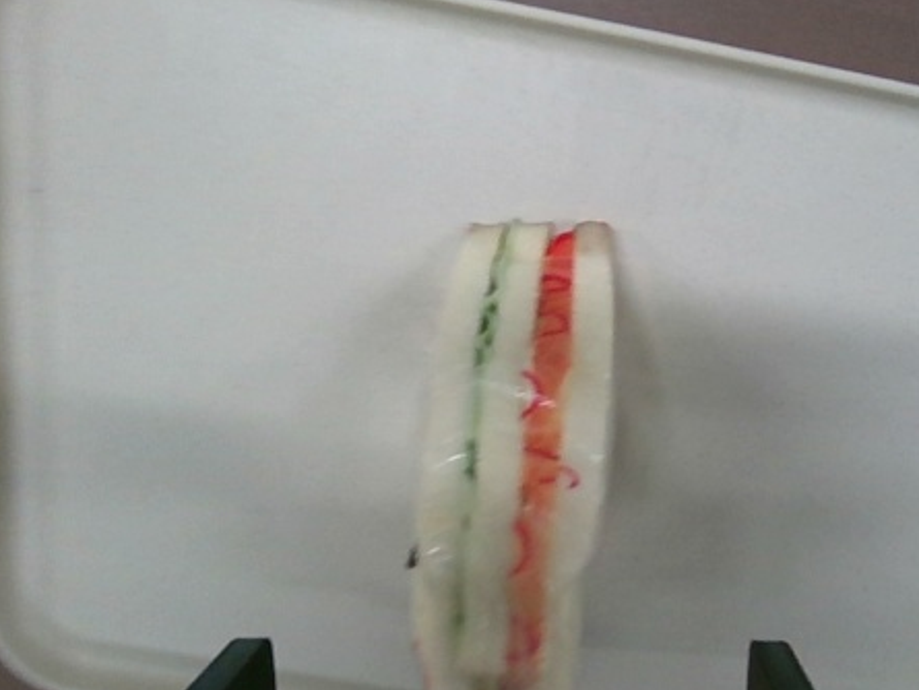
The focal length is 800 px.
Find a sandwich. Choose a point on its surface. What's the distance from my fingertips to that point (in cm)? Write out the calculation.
Where the fingertips would meet: at (518, 652), depth ≈ 16.3 cm
Sandwich: at (515, 531), depth ≈ 20.4 cm
Forward = object depth − fingertip depth = 20.4 − 16.3 = 4.1 cm
Right of the fingertips ≈ -0.4 cm
Down from the fingertips ≈ -1.8 cm
Distance = √(forward² + right² + down²) = √(4.1² + (-0.4)² + (-1.8)²) = 4.5 cm
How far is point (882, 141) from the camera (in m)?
0.252
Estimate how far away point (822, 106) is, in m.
0.249
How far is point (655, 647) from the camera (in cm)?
30.7
